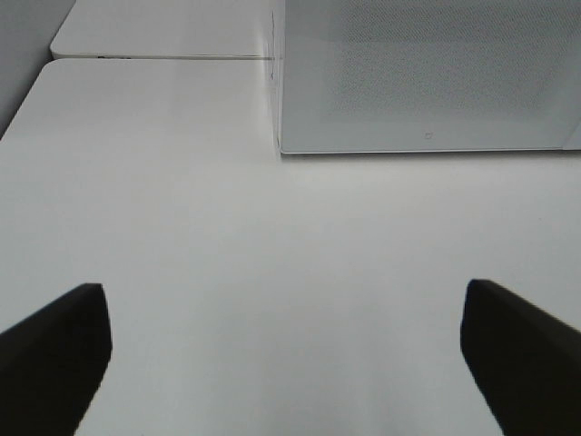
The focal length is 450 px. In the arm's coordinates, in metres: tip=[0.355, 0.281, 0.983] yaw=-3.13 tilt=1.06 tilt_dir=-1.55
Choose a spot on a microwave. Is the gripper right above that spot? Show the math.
Microwave: at (427, 72)
Going straight down, the gripper lands: below the image
Offset right in the image ≈ 0.135 m
Offset up in the image ≈ 0.320 m
Image right, in the arm's axes = (cos(yaw), sin(yaw)) = (cos(-3.13), sin(-3.13)) = (-1.000, -0.012)
Image up, in the arm's axes = (-sin(yaw), cos(yaw)) = (0.012, -1.000)
Move = offset right · image right + offset up · image up = 0.135 · (-1.000, -0.012) + 0.320 · (0.012, -1.000) = (-0.131, -0.322) m
Goal = tip + move = (0.355, 0.281) + (-0.131, -0.322) = (0.224, -0.041) m
Distance to move = √((-0.131)² + (-0.322)²) = 0.348 m
Lined up (within 0.02 m)? 0.348 ≥ 0.02, so no
